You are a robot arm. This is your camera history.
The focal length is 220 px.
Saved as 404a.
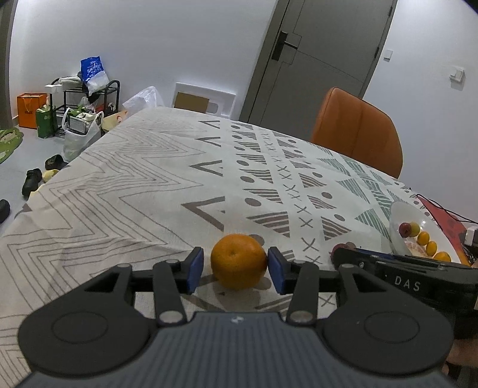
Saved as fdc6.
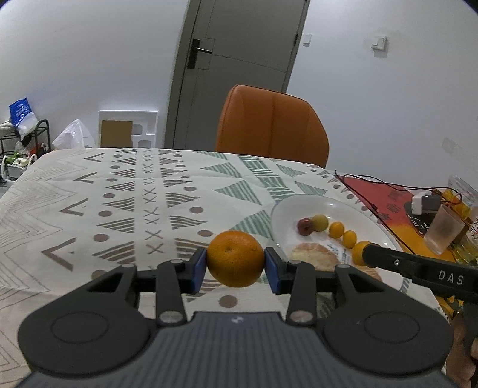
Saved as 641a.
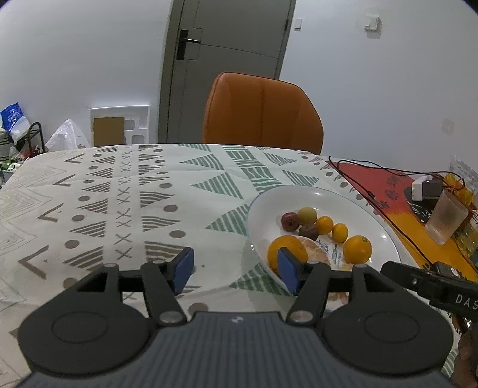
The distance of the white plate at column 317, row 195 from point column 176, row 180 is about 8 inches.
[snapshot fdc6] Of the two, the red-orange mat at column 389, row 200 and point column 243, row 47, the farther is point column 243, row 47.
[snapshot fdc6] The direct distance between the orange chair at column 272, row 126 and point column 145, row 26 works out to 47 inches.
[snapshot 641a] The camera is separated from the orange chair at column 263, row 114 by 29 inches.
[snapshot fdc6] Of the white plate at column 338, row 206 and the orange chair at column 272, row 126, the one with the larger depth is the orange chair.
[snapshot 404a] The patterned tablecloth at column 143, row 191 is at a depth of 8 inches.
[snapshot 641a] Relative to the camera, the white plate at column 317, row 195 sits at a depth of 12 inches.
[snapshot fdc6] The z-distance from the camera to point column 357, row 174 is 40 inches.
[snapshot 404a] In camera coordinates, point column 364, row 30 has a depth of 43 inches.
